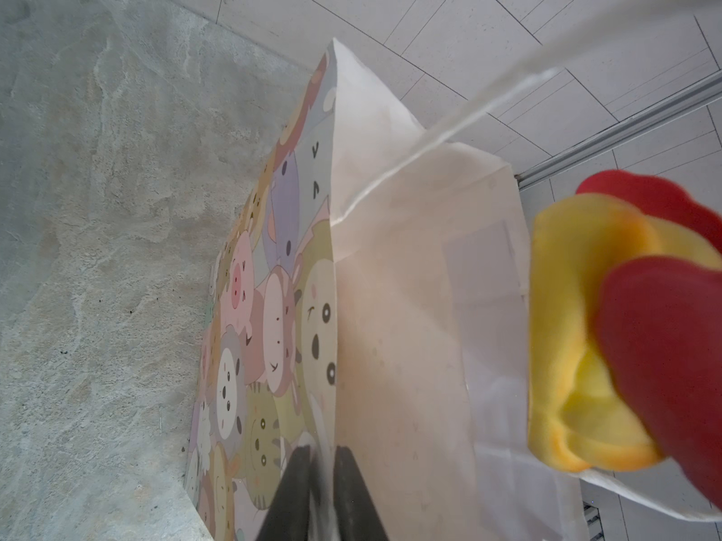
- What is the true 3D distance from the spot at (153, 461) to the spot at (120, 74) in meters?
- Roughly 0.374 m in a straight line.
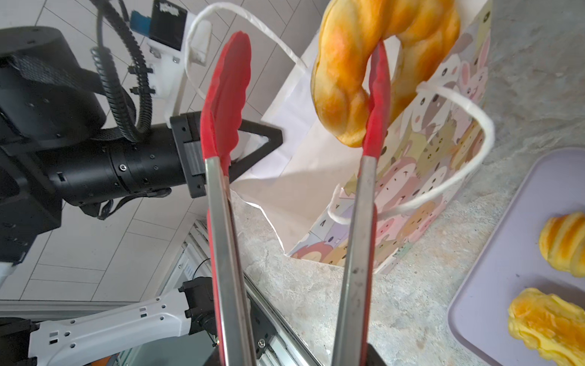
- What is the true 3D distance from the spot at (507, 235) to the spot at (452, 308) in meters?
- Roughly 0.116 m in a straight line.
